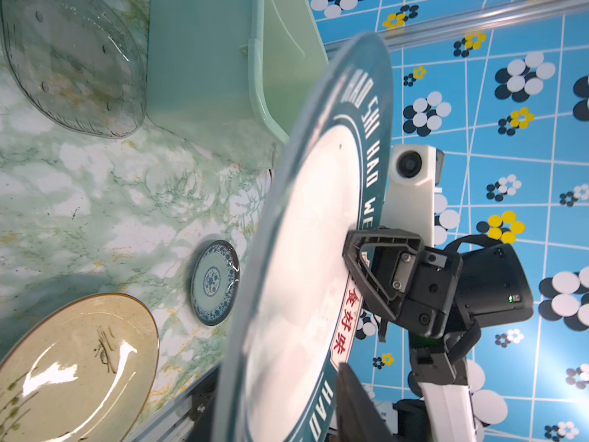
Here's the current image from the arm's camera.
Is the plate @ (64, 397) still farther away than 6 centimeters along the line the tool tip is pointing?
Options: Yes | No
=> Yes
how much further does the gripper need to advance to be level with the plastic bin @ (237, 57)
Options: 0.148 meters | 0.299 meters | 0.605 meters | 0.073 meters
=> 0.299 meters
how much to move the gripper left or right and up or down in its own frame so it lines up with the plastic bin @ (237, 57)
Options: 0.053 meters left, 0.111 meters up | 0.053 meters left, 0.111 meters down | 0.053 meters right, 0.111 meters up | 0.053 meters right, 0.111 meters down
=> 0.053 meters left, 0.111 meters up
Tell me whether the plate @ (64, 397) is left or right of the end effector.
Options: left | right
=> left
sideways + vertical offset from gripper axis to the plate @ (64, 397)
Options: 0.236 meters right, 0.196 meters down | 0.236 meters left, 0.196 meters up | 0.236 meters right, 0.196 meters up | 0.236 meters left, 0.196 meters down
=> 0.236 meters left, 0.196 meters down
